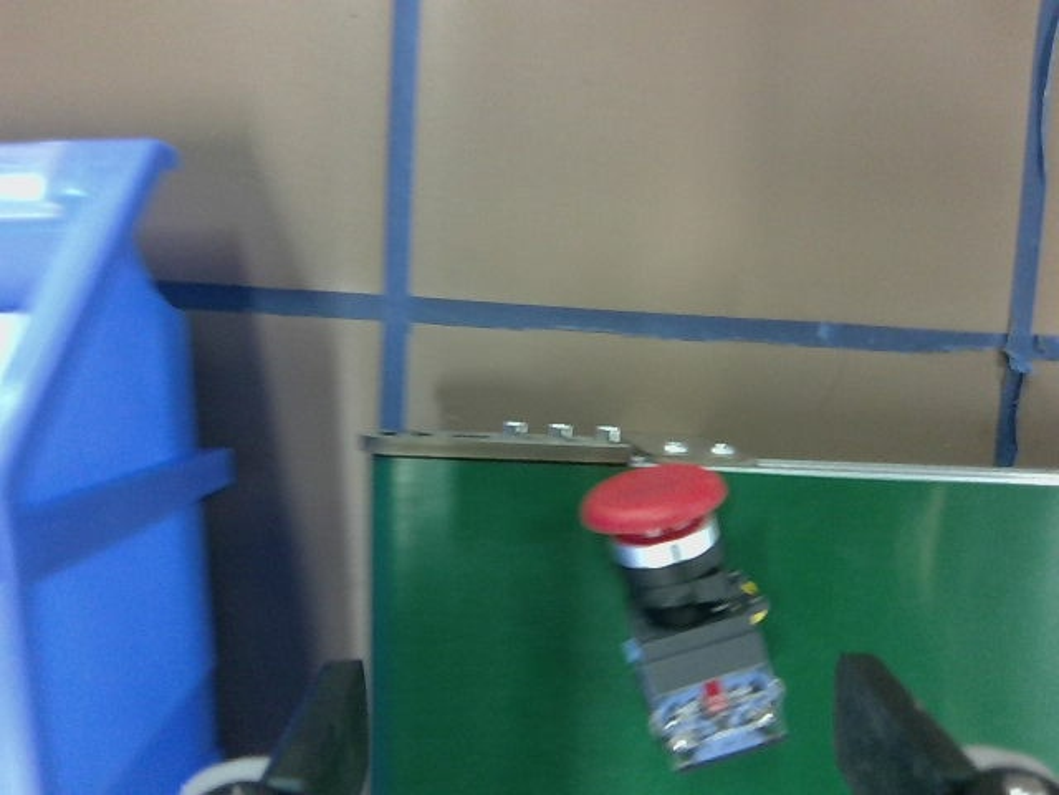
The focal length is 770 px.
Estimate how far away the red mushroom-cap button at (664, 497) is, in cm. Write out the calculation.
Physical size ≈ 4.4 cm
Edge pixels: (582, 511), (725, 487)
Size in pixels = sqrt((725 - 582)^2 + (511 - 487)^2) = 145 px
Distance from the camera = focal length * physical size / size in pixels = 770 * 4.4 / 145 = 23.4 cm
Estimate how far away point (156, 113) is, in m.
0.298
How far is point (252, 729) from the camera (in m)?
0.316
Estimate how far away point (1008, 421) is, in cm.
32.4
